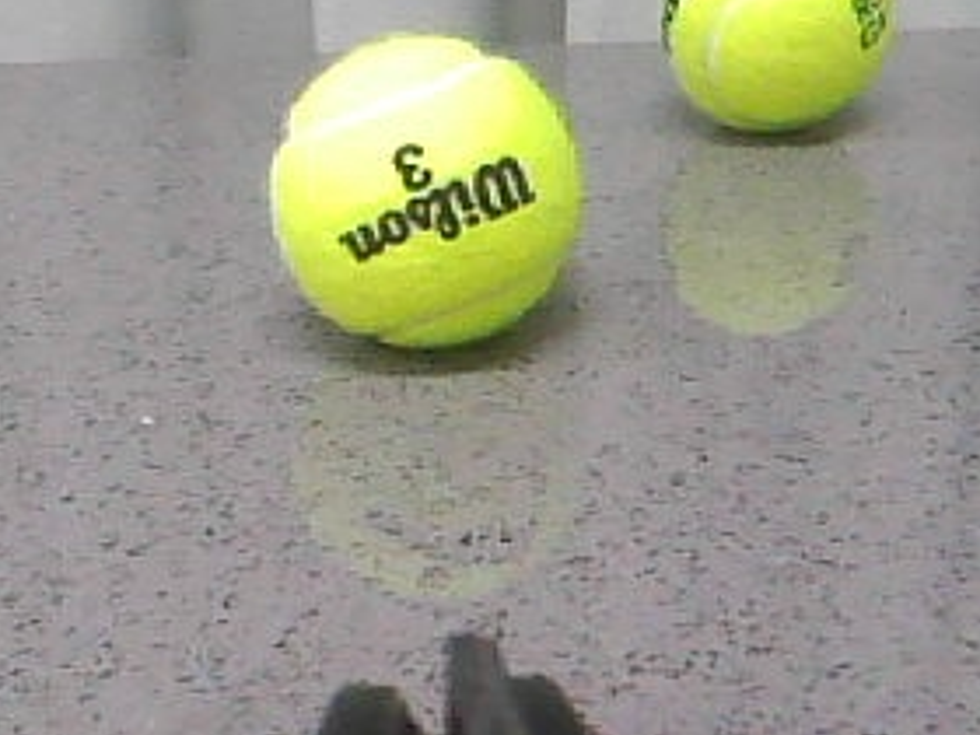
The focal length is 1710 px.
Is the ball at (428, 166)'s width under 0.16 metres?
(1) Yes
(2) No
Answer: 1
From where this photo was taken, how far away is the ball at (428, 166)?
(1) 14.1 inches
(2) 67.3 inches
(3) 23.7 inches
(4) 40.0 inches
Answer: 1
